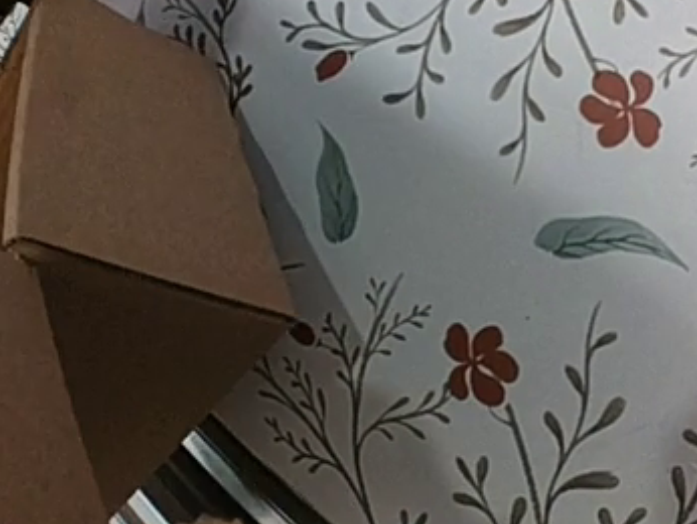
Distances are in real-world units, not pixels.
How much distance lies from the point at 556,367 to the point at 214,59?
0.448 feet

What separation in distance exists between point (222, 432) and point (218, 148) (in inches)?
3.14

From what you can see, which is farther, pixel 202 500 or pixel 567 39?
pixel 202 500

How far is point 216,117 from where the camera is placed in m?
0.181

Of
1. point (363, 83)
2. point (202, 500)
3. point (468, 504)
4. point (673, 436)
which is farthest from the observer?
point (202, 500)

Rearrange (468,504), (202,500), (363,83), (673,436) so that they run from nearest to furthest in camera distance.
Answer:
(673,436), (468,504), (363,83), (202,500)

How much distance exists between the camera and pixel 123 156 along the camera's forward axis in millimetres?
136

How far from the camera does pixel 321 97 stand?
0.178 meters

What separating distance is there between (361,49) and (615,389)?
0.104m

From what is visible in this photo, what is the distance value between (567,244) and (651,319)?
0.93 inches

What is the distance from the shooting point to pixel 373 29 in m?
0.170

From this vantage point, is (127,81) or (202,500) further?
(202,500)

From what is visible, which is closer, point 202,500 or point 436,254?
point 436,254

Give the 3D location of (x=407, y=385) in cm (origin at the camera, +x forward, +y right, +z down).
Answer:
(15.7, 1.4, 2.9)

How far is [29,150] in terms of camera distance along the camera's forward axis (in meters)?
0.112

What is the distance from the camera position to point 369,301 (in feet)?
0.541

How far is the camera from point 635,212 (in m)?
0.130

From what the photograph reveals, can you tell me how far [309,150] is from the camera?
0.587 ft

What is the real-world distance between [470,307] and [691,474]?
0.060 m

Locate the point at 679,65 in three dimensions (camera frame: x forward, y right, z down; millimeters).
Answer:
(125, 67, -41)

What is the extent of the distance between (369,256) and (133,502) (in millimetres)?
122

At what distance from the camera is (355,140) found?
6.72 inches

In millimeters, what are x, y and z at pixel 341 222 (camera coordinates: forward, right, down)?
(171, -2, -10)
